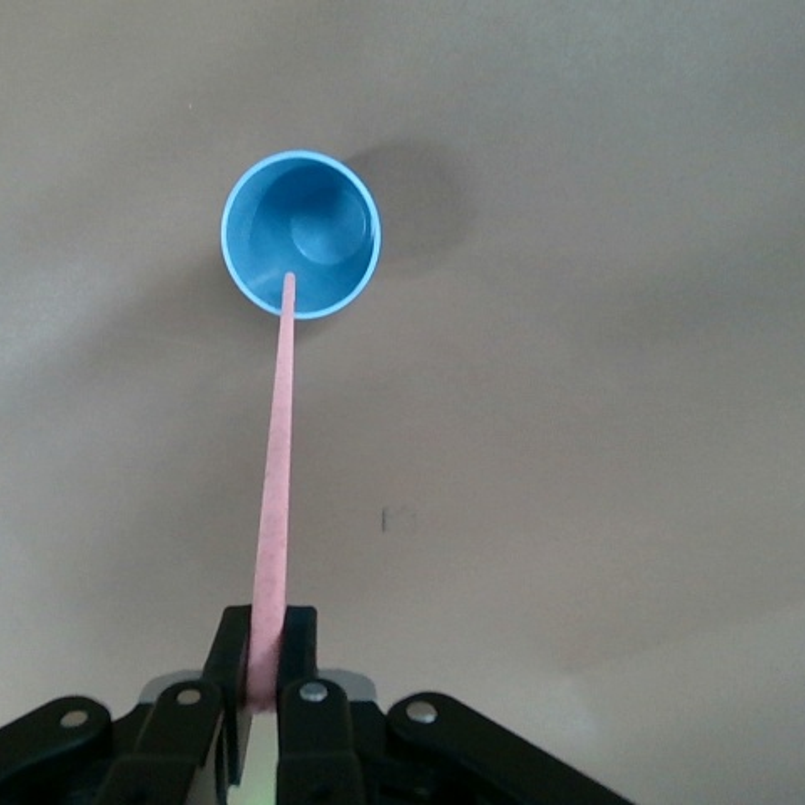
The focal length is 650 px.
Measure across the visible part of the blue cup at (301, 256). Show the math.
True size ≈ 7.9 cm
Opposite edges: (301, 151), (301, 317)
Size in the image = 317 - 151 = 166 px
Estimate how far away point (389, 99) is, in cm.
37.9
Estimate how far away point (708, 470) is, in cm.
41.8
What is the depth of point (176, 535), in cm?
49.8
